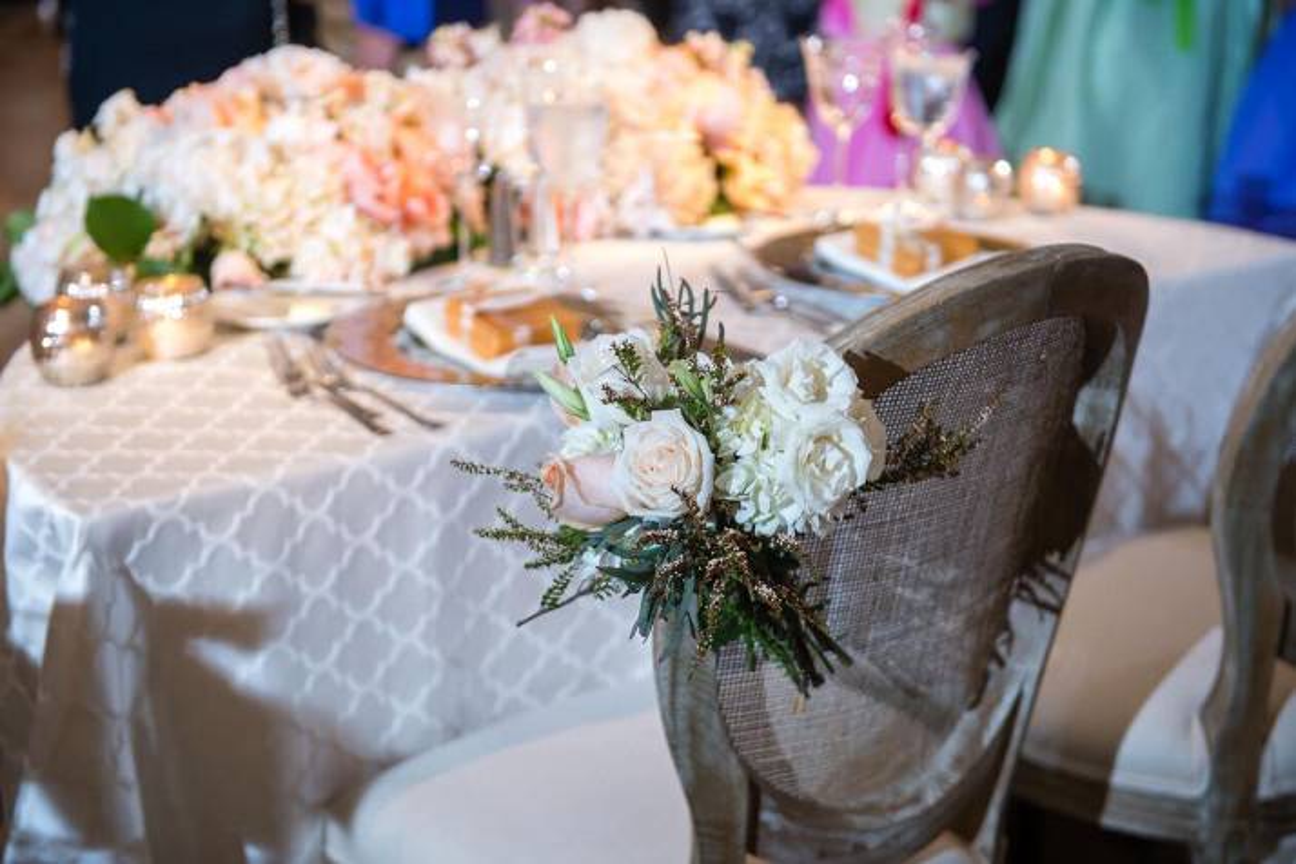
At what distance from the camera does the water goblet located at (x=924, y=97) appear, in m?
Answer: about 2.54 meters
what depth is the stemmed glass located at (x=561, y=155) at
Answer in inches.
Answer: about 90 inches
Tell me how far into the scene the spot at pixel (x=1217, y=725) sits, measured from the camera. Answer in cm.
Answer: about 199 centimeters
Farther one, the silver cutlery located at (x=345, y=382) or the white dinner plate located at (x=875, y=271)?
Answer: the white dinner plate
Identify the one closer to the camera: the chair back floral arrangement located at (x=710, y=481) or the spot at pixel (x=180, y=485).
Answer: the chair back floral arrangement located at (x=710, y=481)
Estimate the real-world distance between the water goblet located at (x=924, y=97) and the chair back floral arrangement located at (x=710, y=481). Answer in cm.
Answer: about 117 centimeters
